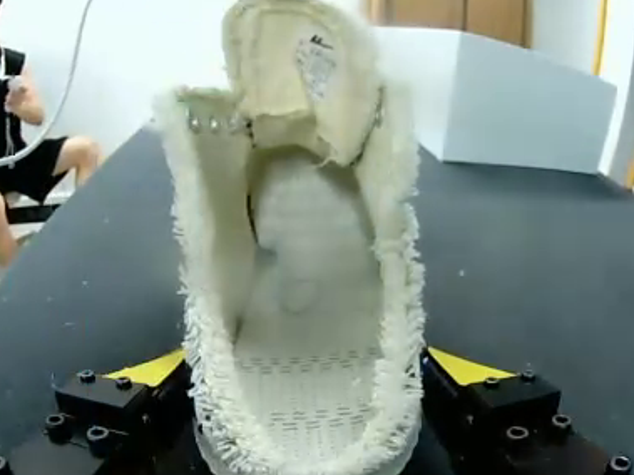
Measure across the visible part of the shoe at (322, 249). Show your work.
Real size ≈ 7.4 cm
Edges: (181, 266), (417, 238)
Apparent size = √((417 − 181)² + (266 − 238)²) = 238 px
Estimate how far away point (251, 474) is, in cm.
7.0
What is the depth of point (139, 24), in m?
1.18
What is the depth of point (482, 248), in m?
0.22
